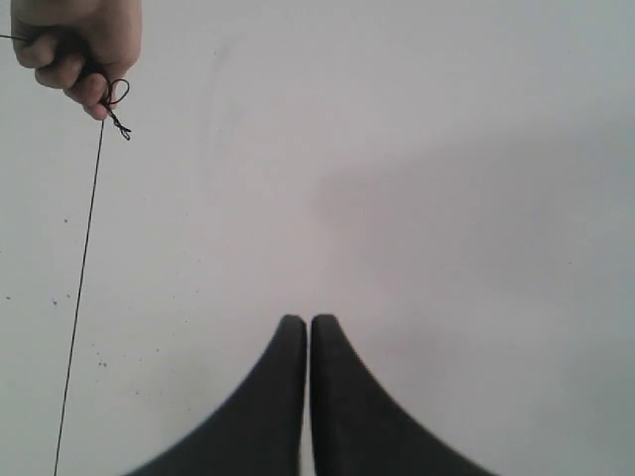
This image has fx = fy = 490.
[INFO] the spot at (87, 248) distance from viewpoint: 81.7 cm
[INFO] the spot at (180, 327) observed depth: 75.7 cm
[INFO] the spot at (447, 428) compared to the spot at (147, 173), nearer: the spot at (447, 428)
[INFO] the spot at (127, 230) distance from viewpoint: 80.7 cm
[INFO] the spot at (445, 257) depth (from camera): 68.9 cm
